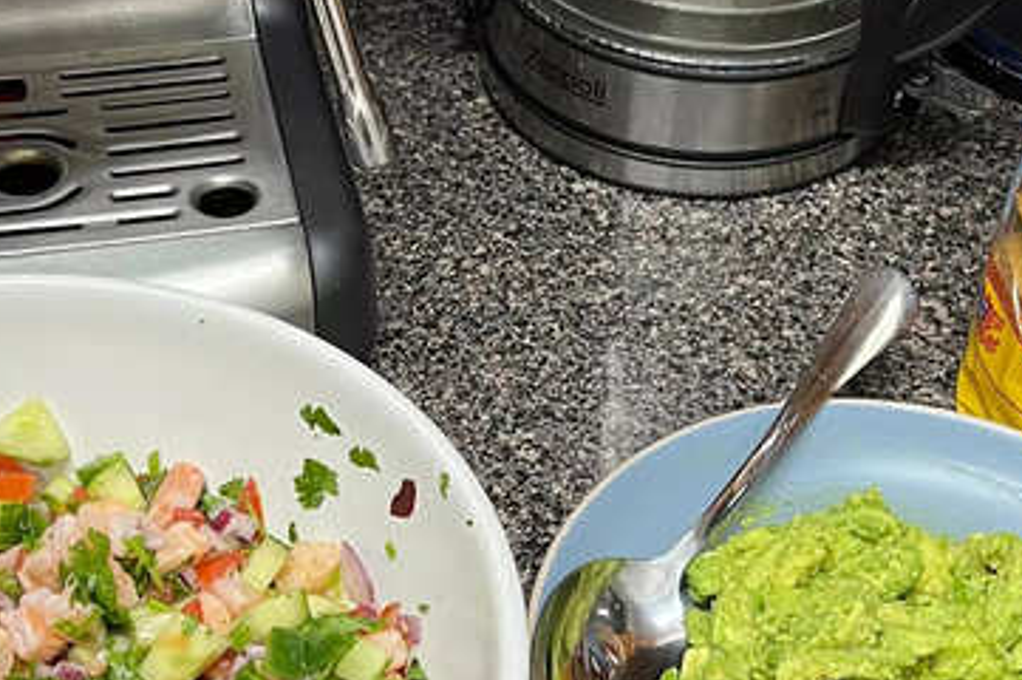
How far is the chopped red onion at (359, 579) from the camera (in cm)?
66.8
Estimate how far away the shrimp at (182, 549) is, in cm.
67.5
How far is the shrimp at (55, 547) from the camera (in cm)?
66.7
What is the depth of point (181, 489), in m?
0.693
